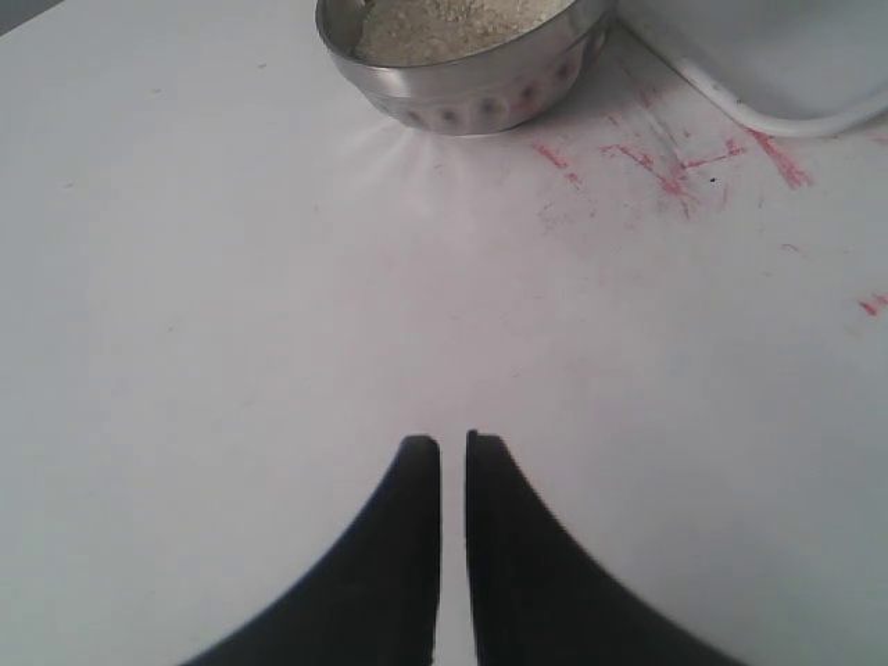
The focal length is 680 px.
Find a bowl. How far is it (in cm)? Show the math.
Location: (494, 89)
Edges: (337, 67), (582, 67)
Size in the image = 582 - 337 = 245 px
Actual size ≈ 12.6 cm
Distance from the camera = focal length · actual size / size in the image = 680 · 12.6 / 245 = 35.0 cm
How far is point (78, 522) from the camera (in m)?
0.339
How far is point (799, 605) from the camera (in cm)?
23.7
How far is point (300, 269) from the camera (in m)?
0.401
